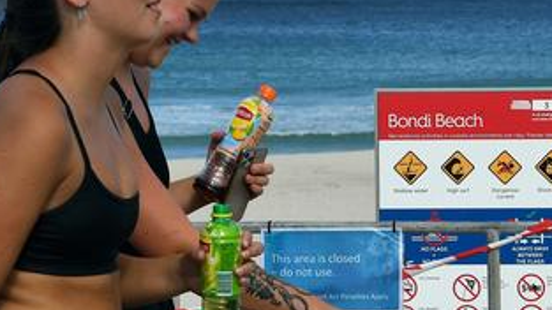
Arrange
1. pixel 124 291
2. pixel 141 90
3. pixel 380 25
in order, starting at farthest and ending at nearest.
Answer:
pixel 380 25
pixel 141 90
pixel 124 291

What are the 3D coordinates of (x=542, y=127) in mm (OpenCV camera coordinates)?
(850, -88, 5405)

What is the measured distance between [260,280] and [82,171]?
70 cm

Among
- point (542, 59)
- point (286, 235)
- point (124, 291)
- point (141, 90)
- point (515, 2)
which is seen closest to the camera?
point (124, 291)

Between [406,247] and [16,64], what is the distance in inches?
101

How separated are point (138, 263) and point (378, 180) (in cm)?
229

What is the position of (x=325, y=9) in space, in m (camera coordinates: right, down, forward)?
(1.94, -5.72, 66.98)

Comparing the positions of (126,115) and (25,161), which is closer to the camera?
(25,161)

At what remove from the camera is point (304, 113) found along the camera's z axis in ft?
99.8

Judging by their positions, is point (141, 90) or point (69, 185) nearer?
point (69, 185)

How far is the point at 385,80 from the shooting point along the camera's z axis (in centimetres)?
3971

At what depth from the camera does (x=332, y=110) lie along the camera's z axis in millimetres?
31005

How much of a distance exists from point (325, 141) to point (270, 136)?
1212mm

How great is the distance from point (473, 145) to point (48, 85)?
2.83 m

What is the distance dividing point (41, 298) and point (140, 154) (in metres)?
0.68

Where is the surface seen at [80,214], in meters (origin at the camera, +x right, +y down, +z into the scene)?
(-0.32, 0.10, 2.76)

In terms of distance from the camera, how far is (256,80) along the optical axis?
125ft

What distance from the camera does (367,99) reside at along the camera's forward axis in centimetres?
3371

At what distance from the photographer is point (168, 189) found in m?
3.65

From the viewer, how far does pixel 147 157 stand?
3.51 metres

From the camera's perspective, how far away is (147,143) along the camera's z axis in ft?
11.5

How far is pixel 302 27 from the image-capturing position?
56755 mm
